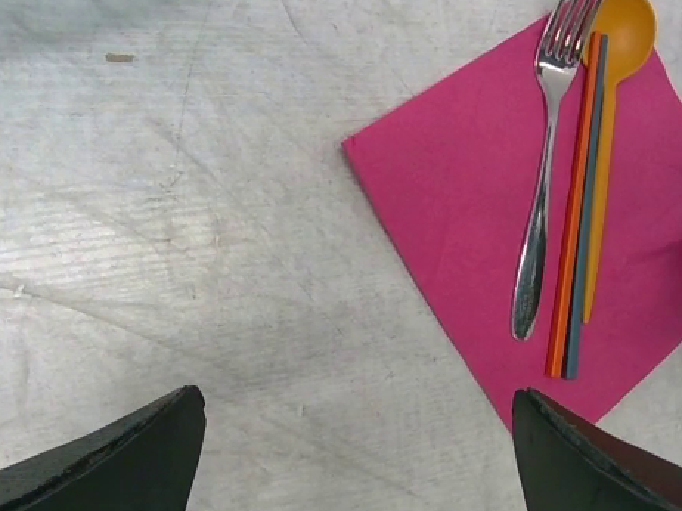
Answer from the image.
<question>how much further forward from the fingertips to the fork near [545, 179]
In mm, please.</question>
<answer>179 millimeters</answer>
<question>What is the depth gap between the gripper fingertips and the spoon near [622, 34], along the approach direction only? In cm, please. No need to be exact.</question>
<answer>25 centimeters</answer>
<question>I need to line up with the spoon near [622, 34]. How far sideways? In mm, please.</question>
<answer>134 millimeters right</answer>
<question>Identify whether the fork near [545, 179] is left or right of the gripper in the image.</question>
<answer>Right</answer>
